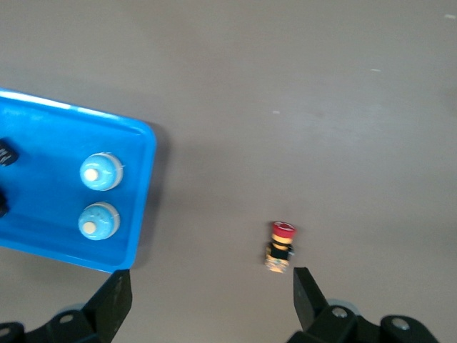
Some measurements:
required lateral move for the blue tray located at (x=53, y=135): left
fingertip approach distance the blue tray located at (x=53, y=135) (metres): 0.318
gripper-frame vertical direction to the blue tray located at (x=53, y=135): up
